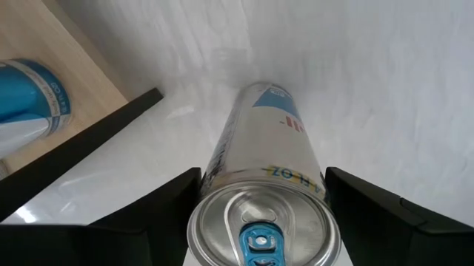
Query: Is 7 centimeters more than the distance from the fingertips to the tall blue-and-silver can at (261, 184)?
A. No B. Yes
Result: B
